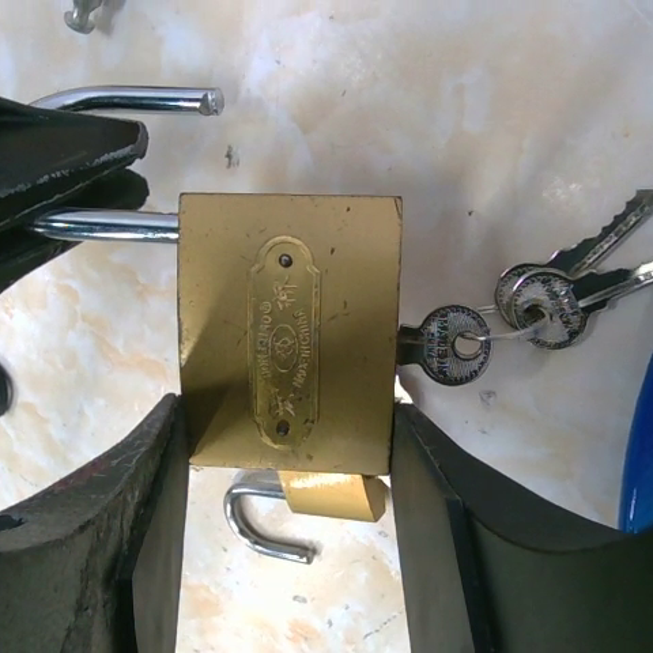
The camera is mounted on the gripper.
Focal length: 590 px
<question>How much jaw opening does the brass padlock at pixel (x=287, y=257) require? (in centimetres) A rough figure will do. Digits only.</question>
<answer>5</answer>
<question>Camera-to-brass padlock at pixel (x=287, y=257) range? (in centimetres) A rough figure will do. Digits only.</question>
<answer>13</answer>
